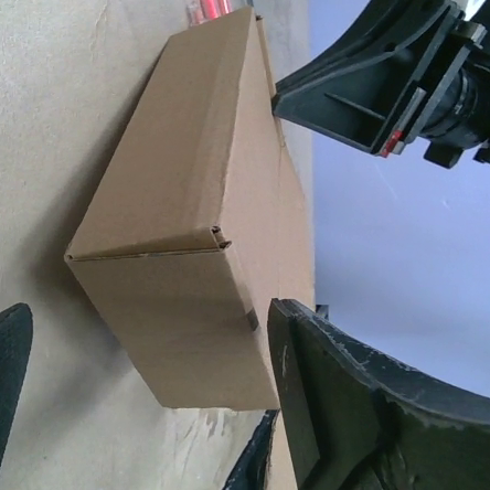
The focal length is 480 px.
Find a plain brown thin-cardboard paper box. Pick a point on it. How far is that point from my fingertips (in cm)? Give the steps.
Where the fingertips would meet: pixel (156, 307), depth ≈ 14.8 cm
Plain brown thin-cardboard paper box: pixel (189, 247), depth ≈ 13.5 cm
Ahead = object depth - fingertip depth = 13.5 - 14.8 = -1.3 cm
Right of the fingertips ≈ 1.0 cm
Down from the fingertips ≈ -1.9 cm
Straight-line distance = √(ahead² + right² + down²) = √((-1.3)² + 1.0² + (-1.9)²) = 2.5 cm
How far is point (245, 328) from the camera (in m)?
0.154
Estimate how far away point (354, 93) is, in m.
0.299
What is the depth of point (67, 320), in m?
0.193
